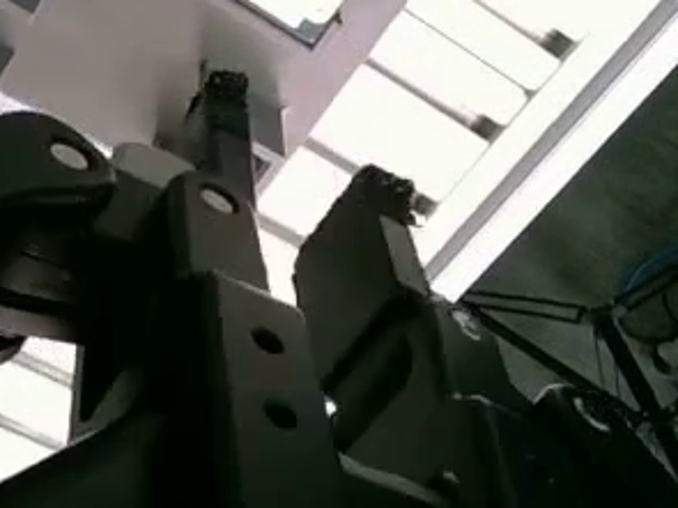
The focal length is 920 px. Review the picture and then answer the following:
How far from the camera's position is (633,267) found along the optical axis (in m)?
1.47

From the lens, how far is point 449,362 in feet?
0.39

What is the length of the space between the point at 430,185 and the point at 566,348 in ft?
3.66

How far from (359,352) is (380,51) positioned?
22.0cm

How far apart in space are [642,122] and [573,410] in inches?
50.91

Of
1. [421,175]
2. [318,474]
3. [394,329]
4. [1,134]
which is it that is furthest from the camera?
[421,175]

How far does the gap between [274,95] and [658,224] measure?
120.9 cm

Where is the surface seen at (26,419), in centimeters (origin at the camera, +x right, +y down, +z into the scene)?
(-14.7, 7.8, 41.6)

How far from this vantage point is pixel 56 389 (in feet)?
1.34

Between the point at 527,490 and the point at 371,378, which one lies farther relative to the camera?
the point at 371,378

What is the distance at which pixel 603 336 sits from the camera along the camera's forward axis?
1340mm

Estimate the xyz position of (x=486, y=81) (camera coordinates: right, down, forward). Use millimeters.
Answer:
(53, -64, 345)

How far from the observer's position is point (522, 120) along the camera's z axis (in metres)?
0.36

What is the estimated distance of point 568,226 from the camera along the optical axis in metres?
1.43

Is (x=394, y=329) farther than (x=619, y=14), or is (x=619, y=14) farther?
(x=619, y=14)

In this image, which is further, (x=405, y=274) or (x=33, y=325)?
(x=405, y=274)

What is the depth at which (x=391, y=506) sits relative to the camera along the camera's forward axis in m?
0.09

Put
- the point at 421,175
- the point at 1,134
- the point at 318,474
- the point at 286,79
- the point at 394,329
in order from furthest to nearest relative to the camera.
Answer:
the point at 421,175 > the point at 286,79 > the point at 394,329 > the point at 1,134 > the point at 318,474

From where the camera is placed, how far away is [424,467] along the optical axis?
106mm

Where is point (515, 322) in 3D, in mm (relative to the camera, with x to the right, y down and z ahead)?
(256, 101, 1390)

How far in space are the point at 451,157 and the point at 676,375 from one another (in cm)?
125.1

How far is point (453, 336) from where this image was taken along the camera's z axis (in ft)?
0.41

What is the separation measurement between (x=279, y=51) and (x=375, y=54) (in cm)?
3.7
